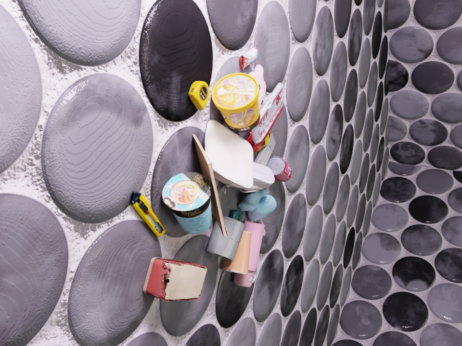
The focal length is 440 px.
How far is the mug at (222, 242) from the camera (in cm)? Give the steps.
Endpoints: (232, 218), (218, 256)
Real size ≈ 11.1 cm
Size in pixels = sqrt((232 - 218)^2 + (256 - 218)^2) = 40 px
Depth = focal length * real size / size in pixels = 440 * 11.1 / 40 = 122.1 cm
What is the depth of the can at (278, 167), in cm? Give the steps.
Endpoints: (272, 157), (287, 180)
Real size ≈ 9.4 cm
Size in pixels = sqrt((287 - 272)^2 + (180 - 157)^2) = 27 px
Depth = focal length * real size / size in pixels = 440 * 9.4 / 27 = 153.2 cm
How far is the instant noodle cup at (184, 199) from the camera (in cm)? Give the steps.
Endpoints: (187, 172), (187, 233)
Real size ≈ 14.1 cm
Size in pixels = 233 - 172 = 61 px
Depth = focal length * real size / size in pixels = 440 * 14.1 / 61 = 101.7 cm
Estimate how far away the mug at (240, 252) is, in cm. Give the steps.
Endpoints: (243, 231), (240, 273)
Real size ≈ 12.6 cm
Size in pixels = sqrt((243 - 240)^2 + (273 - 231)^2) = 42 px
Depth = focal length * real size / size in pixels = 440 * 12.6 / 42 = 132.0 cm
